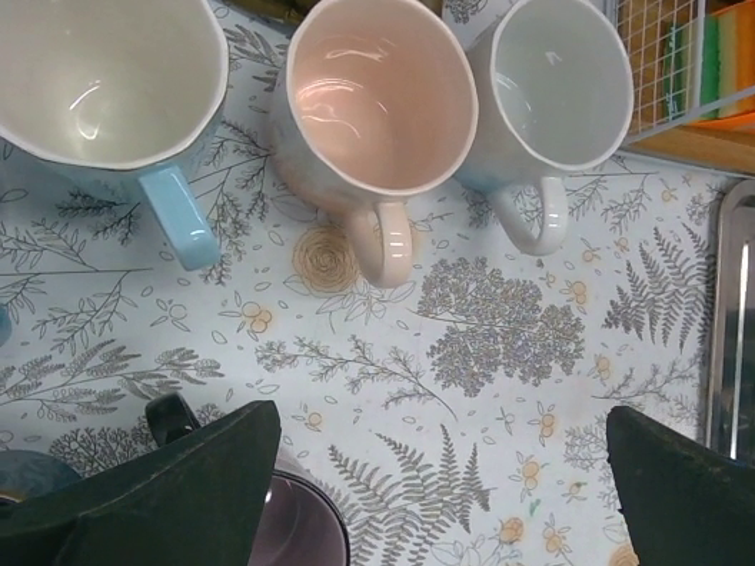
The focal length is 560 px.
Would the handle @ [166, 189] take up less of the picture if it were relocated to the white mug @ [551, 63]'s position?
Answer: yes
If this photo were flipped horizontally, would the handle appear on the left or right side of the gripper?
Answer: right
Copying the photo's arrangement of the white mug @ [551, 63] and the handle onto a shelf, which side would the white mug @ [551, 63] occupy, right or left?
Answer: right
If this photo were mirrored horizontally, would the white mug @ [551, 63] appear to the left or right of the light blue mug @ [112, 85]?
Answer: left
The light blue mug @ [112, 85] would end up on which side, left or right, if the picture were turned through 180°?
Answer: right
